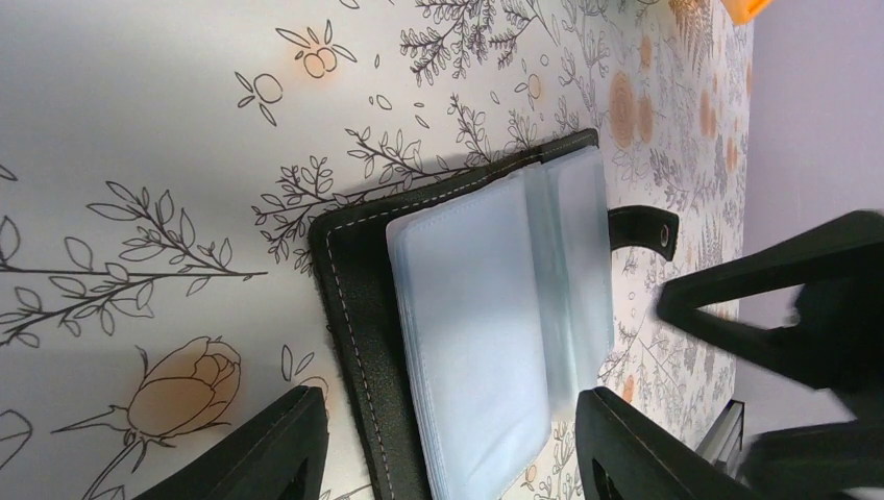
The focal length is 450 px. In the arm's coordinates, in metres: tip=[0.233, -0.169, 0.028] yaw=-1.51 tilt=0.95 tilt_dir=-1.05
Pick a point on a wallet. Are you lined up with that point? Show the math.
Wallet: at (348, 233)
Where the gripper would land if it went straight down: (379, 387)
Offset right in the image ~ -0.009 m
Offset up in the image ~ 0.038 m
Image right, in the arm's axes = (cos(yaw), sin(yaw)) = (cos(-1.51), sin(-1.51)) = (0.061, -0.998)
Image up, in the arm's axes = (-sin(yaw), cos(yaw)) = (0.998, 0.061)
Move = offset right * image right + offset up * image up = -0.009 * (0.061, -0.998) + 0.038 * (0.998, 0.061) = (0.037, 0.011) m
Target = tip + move = (0.233, -0.169) + (0.037, 0.011) = (0.270, -0.158) m
Distance to move = sqrt(0.037**2 + 0.011**2) = 0.039 m
Lined up (within 0.02 m)? 0.039 >= 0.02, so no
